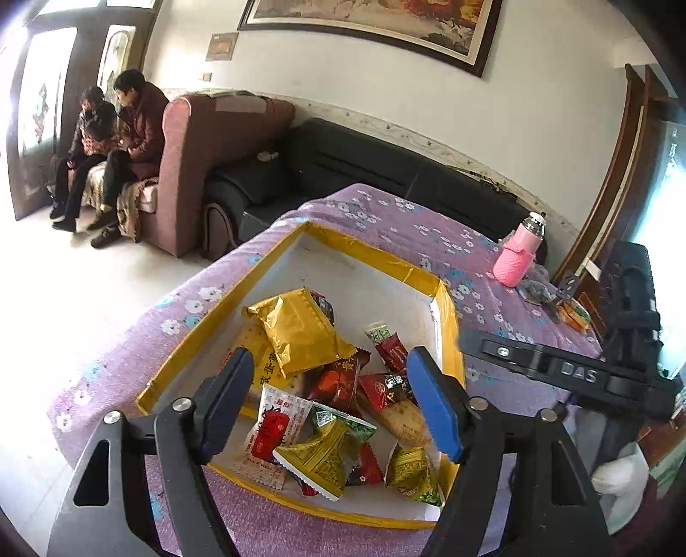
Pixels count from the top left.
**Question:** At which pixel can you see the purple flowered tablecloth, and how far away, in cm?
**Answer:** [399, 219], 63.2 cm

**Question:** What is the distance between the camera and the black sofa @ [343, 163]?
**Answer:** about 152.5 cm

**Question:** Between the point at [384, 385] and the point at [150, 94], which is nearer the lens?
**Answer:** the point at [384, 385]

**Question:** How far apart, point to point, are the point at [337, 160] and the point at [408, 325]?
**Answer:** about 145.5 cm

